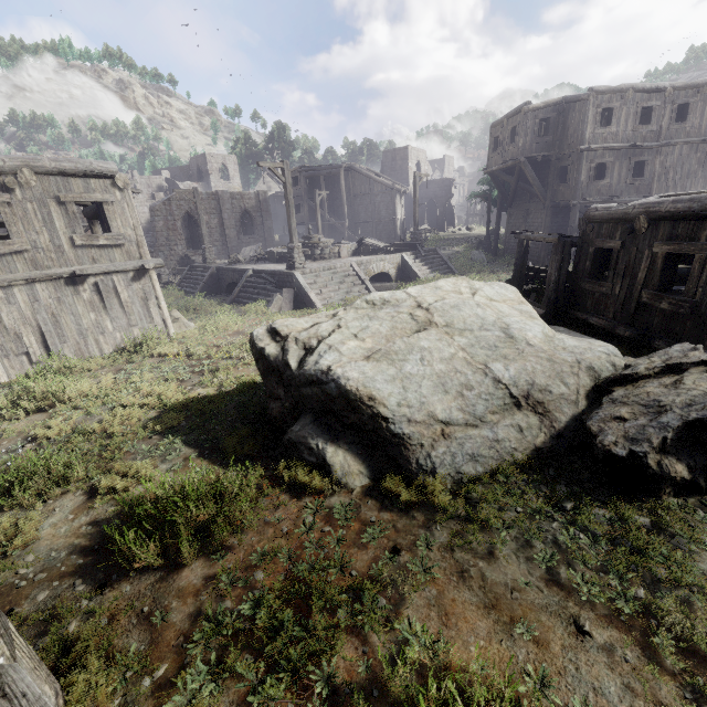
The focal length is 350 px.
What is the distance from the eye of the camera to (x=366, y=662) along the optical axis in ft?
9.77

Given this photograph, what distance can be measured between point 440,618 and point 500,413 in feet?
10.0

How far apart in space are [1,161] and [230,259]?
14.5 m

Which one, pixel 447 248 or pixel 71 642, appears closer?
pixel 71 642

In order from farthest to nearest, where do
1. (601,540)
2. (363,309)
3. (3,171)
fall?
(3,171)
(363,309)
(601,540)

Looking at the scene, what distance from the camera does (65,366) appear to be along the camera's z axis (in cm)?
976

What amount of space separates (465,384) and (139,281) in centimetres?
1128

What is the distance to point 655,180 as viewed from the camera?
68.4ft

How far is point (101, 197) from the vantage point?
10.6 metres

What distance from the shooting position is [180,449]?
6.15m

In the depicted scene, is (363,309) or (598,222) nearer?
(363,309)

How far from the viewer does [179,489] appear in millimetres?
4418

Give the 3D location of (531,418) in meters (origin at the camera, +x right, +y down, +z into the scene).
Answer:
(2.76, 1.00, 5.46)

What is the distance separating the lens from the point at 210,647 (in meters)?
3.15

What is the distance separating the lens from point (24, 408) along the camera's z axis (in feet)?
26.9

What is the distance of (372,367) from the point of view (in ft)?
17.6

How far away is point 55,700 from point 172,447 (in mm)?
3856

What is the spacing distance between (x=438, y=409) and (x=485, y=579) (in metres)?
2.21

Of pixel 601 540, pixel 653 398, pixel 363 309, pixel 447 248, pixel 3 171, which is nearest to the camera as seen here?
pixel 601 540

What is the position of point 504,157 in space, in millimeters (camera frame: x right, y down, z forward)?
(10211, -13278, 23938)

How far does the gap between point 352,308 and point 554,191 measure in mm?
22385

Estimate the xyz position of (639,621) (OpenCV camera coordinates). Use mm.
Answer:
(2553, 2395, 3160)

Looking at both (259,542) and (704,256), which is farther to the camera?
(704,256)
